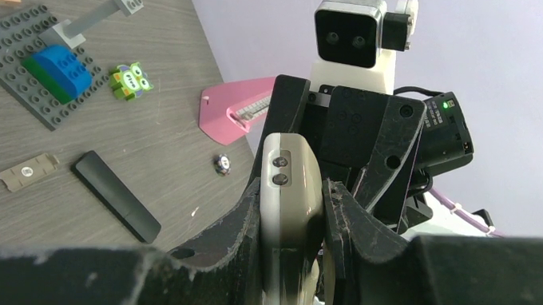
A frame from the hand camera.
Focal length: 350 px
measured depth of the grey baseplate at column 3, row 41 = 39 cm
width of the blue brick in scene = 4 cm
estimated depth of the blue brick = 40 cm
